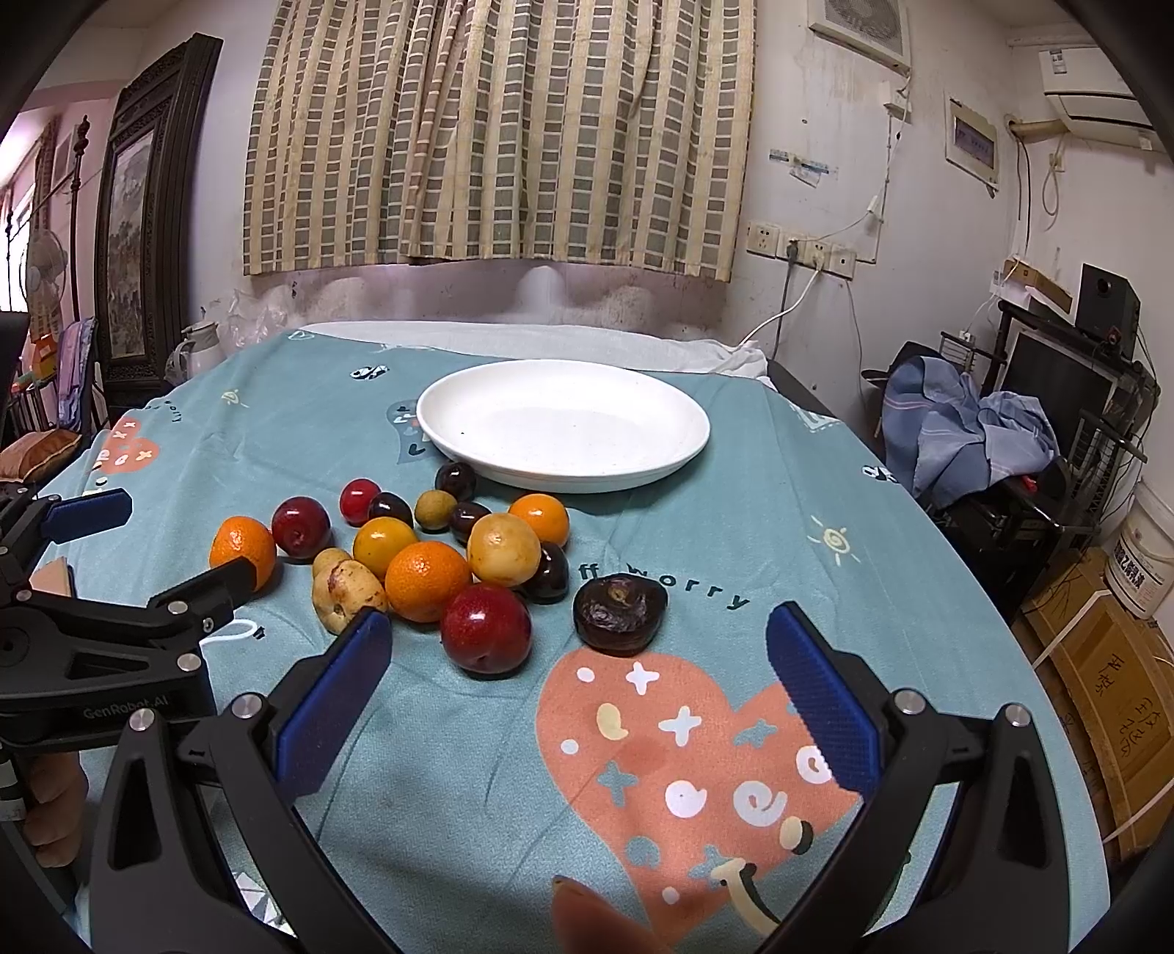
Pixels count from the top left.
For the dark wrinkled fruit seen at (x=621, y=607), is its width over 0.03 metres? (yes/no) Yes
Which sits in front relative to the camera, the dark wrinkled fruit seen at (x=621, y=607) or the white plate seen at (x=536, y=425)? The dark wrinkled fruit is the nearer one.
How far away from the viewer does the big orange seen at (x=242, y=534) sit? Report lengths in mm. Depth: 199 millimetres.
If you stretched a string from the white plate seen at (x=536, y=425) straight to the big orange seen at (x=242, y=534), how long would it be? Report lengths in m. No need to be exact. Best guess: 0.27 metres.
